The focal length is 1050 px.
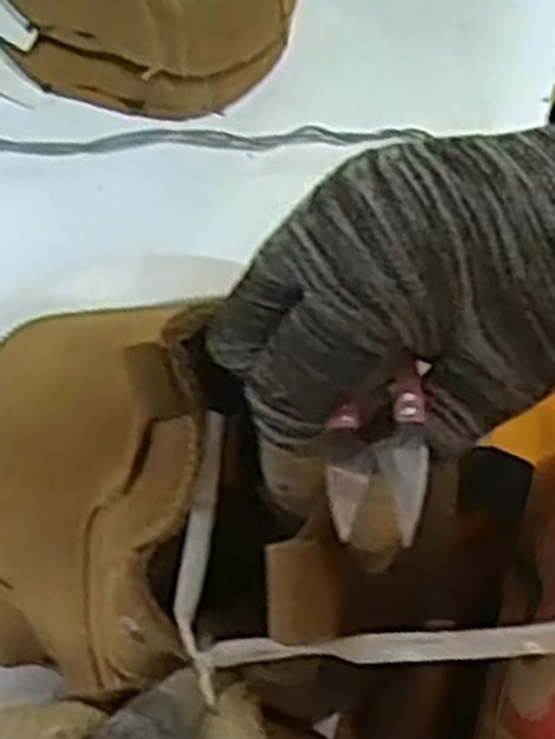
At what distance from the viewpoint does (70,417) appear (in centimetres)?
39.9

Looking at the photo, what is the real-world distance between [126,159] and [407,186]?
1.534 ft

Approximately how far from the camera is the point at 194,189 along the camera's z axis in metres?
0.694

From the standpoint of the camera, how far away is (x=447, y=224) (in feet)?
0.799

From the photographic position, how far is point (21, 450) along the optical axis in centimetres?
40.0

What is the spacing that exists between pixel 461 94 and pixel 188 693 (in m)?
0.544

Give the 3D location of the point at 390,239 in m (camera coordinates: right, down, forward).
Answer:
(0.026, -0.030, 0.244)

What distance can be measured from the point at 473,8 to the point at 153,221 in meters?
0.272

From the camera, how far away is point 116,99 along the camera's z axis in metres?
0.703

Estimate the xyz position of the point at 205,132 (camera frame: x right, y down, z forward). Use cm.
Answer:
(-4.7, -15.5, 68.8)

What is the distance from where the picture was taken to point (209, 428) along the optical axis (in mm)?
281

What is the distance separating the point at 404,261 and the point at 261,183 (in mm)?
461

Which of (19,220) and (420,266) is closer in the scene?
(420,266)

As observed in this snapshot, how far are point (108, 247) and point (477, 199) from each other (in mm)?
480

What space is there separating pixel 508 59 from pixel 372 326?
0.530m

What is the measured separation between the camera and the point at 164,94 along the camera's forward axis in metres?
0.685

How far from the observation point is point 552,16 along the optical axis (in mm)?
722

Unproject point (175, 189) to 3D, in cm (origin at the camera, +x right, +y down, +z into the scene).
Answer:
(-6.7, -11.9, 69.5)

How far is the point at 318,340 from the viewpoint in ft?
0.803
